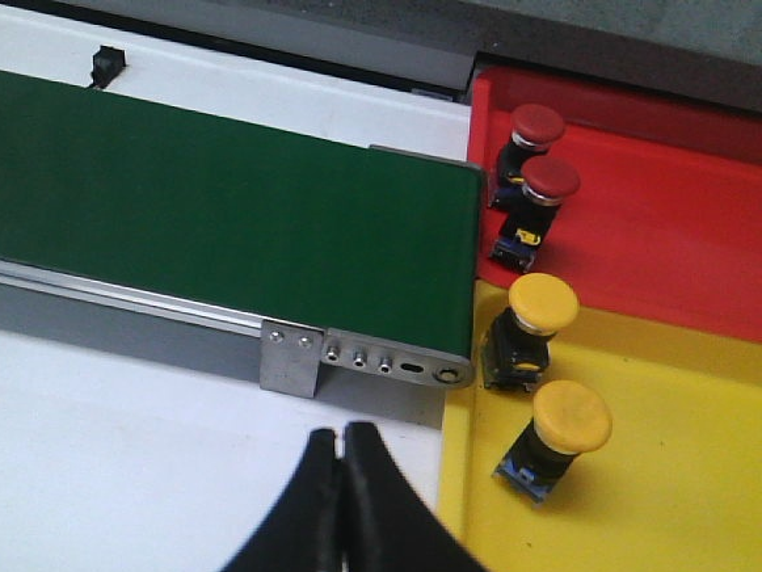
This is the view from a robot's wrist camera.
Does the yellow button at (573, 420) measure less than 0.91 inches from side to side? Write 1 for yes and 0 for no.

0

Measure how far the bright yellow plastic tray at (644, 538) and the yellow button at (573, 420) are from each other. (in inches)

3.9 inches

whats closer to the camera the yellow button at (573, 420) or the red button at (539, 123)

the yellow button

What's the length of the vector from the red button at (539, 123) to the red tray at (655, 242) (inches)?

5.4 inches

